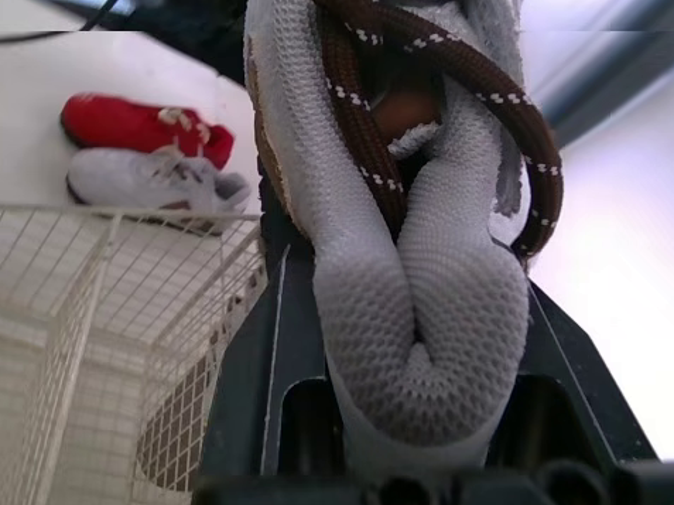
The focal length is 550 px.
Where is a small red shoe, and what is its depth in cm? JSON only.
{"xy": [102, 120], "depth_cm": 50.8}
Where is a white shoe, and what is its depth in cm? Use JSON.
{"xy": [115, 177], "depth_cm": 47.7}
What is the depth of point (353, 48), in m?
0.074
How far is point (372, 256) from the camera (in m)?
0.062
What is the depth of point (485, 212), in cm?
6.7
